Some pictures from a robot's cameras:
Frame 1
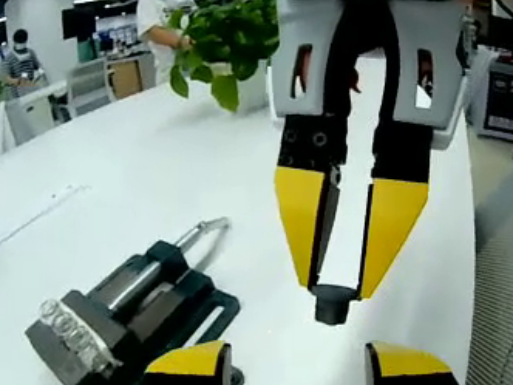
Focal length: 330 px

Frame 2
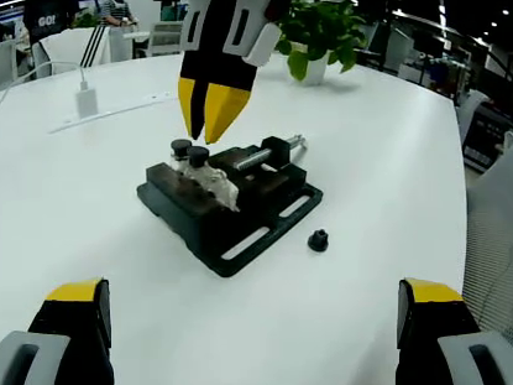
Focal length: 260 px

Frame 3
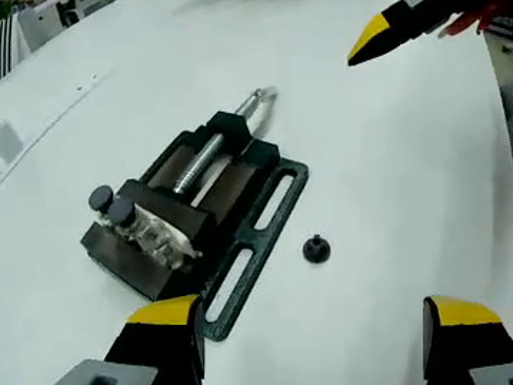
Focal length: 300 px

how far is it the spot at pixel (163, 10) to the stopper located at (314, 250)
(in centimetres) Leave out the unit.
73.3
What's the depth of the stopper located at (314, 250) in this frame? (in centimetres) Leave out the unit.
19.6
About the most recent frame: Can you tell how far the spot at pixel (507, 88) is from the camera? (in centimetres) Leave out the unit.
27.9
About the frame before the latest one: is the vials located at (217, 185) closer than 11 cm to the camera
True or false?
false
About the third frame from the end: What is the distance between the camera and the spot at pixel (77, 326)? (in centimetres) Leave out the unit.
18.9
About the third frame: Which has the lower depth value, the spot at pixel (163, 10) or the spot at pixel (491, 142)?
spot at pixel (491, 142)
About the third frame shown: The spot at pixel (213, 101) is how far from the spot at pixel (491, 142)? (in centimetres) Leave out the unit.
31.2
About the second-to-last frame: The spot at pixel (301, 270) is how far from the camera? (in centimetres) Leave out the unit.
20.6
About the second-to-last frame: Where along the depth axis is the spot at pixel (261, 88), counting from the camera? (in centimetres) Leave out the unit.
66.2
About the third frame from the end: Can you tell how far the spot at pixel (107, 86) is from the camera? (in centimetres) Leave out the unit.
296.4
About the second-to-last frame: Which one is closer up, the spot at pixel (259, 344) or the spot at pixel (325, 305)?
spot at pixel (259, 344)
